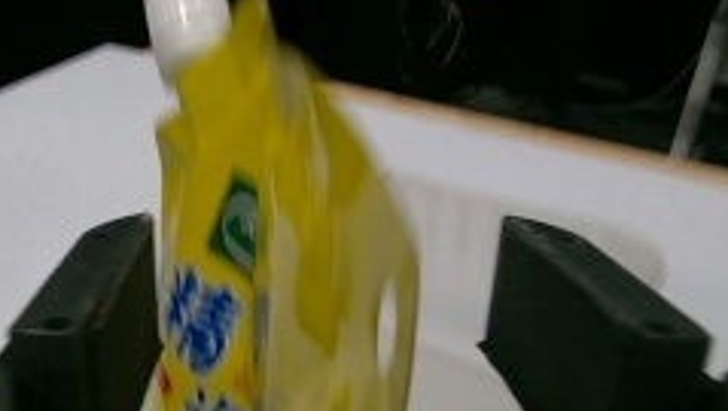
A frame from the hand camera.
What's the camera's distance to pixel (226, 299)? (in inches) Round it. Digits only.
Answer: 4
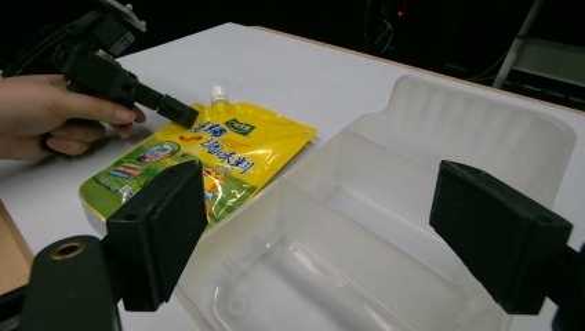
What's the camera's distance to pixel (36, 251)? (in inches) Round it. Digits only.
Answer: 9
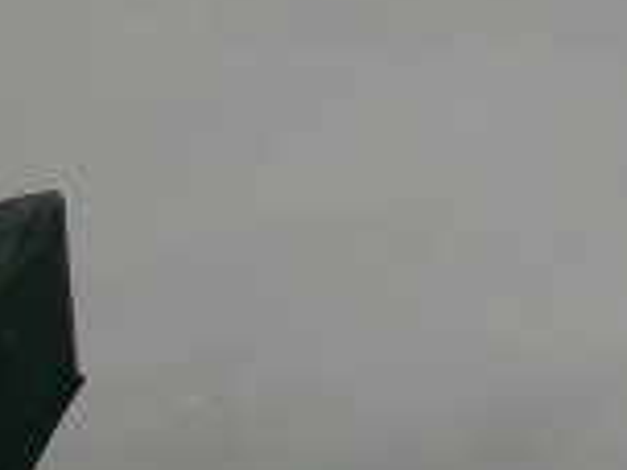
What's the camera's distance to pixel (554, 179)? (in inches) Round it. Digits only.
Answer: 9
